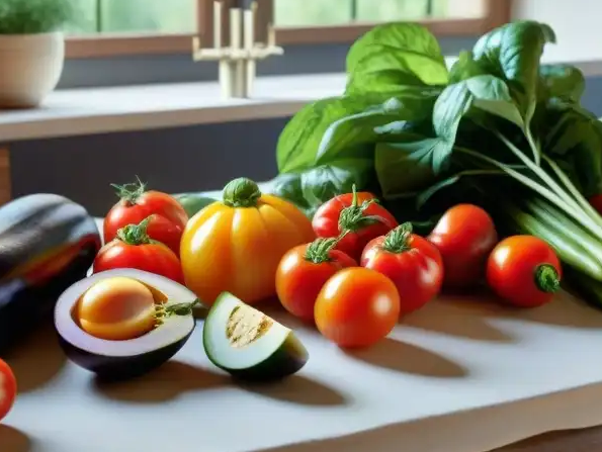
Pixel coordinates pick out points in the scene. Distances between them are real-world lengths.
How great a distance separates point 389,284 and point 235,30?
1.76 meters

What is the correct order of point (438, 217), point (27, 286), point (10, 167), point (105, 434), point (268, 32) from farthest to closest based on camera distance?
1. point (268, 32)
2. point (10, 167)
3. point (438, 217)
4. point (27, 286)
5. point (105, 434)

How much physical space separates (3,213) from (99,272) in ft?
0.52

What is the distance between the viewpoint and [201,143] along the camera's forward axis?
105 inches

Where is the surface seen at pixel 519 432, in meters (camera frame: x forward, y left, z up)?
(1.07, -0.19, -0.18)

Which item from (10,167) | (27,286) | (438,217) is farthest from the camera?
(10,167)

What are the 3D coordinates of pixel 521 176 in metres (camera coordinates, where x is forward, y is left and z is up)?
(1.40, -0.25, 0.06)

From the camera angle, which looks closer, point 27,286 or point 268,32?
point 27,286

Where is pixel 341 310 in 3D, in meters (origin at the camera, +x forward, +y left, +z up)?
(1.15, -0.04, -0.08)

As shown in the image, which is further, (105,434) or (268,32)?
(268,32)

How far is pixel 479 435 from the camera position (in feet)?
3.44

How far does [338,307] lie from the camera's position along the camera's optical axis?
1.15m

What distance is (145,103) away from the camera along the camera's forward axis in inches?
107

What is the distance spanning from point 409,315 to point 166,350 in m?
0.30

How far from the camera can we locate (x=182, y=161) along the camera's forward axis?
265cm

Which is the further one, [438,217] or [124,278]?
[438,217]

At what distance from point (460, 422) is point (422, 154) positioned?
48 centimetres

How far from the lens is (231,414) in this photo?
1.03 meters

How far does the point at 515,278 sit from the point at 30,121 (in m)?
1.42

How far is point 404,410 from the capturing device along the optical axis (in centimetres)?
103

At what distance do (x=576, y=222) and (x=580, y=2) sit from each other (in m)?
2.09

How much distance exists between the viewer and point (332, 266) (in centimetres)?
122

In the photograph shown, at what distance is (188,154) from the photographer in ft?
8.71
